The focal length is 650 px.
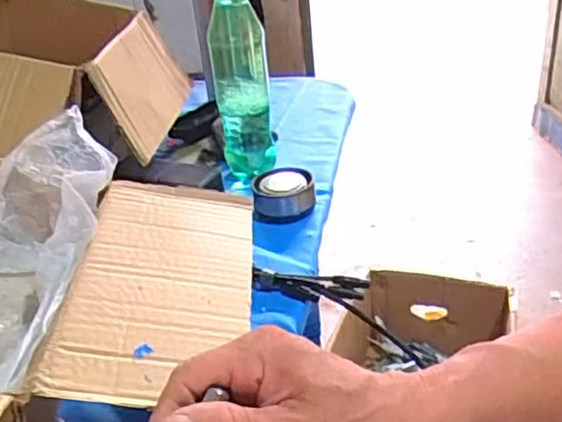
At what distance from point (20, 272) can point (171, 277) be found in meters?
0.172

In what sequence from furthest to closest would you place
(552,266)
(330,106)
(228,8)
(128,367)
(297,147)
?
(552,266) → (330,106) → (297,147) → (228,8) → (128,367)

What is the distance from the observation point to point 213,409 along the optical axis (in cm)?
26.5

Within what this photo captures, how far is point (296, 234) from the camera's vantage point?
0.652 m

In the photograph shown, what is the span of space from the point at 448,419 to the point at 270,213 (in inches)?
15.67

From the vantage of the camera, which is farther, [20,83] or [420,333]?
[420,333]

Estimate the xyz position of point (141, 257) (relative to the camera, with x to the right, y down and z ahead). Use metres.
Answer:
(-0.105, 0.035, 0.485)

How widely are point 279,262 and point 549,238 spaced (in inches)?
48.07

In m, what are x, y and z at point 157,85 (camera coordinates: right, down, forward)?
(-0.138, -0.139, 0.736)

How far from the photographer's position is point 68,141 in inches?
21.96

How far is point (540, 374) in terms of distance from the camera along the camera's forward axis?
1.043ft

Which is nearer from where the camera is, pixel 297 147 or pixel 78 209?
pixel 78 209

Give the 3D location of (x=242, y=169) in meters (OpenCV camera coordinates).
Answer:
(-0.046, -0.049, 0.779)

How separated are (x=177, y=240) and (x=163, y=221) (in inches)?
1.12

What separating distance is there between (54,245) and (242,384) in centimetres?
29.6

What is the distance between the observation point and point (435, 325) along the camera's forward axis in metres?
1.332

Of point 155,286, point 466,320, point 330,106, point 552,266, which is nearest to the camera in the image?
point 155,286

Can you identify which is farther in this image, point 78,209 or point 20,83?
point 20,83

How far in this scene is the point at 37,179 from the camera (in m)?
0.549

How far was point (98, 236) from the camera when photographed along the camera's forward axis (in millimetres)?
495

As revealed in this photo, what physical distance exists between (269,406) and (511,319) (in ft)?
3.243

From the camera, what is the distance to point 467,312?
1.310 metres

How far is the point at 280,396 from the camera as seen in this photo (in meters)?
0.280
